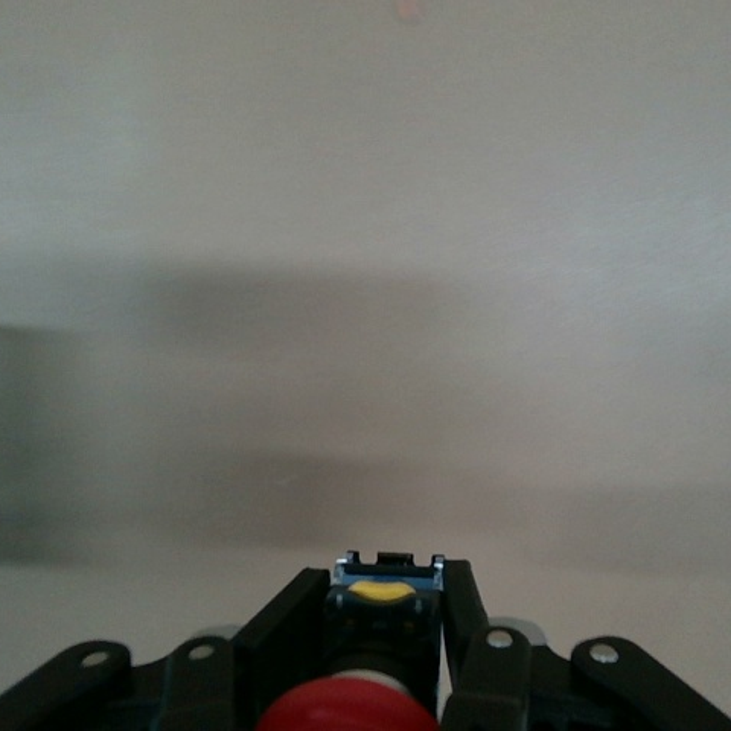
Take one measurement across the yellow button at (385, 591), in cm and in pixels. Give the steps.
True size ≈ 1.5 cm
Edge pixels: (349, 590), (414, 593)
Size in the image = √((414 - 349)² + (593 - 590)²) = 65 px
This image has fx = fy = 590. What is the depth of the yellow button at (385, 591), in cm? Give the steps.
Depth = focal length × true size / size in the image = 590 × 1.5 / 65 = 13.6 cm
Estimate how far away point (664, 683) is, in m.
0.10
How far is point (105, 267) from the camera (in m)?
0.25
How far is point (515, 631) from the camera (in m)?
0.12
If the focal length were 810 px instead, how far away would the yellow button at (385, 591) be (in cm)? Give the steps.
Depth = focal length × true size / size in the image = 810 × 1.5 / 65 = 18.7 cm
